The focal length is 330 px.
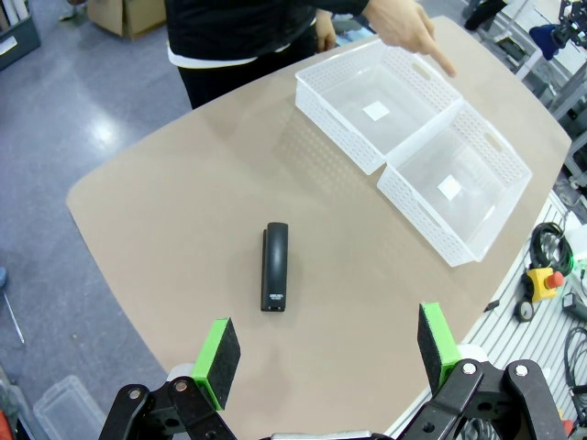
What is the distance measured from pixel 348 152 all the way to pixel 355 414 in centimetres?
42.0

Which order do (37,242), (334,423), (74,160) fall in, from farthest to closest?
(74,160)
(37,242)
(334,423)

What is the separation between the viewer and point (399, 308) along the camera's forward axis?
0.479 meters

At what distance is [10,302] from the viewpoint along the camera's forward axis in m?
1.107

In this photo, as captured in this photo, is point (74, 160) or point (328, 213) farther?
point (74, 160)

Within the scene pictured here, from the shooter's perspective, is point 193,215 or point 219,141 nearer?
point 193,215

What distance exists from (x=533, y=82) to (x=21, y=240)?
3385 millimetres

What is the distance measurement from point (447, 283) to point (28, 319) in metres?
1.592

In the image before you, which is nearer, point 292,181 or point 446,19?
point 292,181

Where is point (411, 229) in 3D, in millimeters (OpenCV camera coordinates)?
(198, 8, 537)

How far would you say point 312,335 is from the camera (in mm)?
444

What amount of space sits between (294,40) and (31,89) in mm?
1985

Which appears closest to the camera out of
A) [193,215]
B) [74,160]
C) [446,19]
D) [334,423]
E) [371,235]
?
[334,423]

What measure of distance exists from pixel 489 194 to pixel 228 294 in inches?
21.21

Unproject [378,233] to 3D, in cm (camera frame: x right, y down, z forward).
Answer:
(13.6, 1.3, 52.3)

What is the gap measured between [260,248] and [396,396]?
298 millimetres

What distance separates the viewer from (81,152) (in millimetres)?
1463

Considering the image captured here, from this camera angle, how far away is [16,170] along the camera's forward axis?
135.6cm

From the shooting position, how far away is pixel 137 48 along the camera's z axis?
180.7 centimetres

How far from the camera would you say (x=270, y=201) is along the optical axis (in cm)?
51.1

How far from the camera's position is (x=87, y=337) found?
114.4 centimetres

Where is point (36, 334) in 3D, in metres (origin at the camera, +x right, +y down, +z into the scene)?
(-1.131, 0.479, 1.089)

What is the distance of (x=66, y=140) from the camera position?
4.841 feet
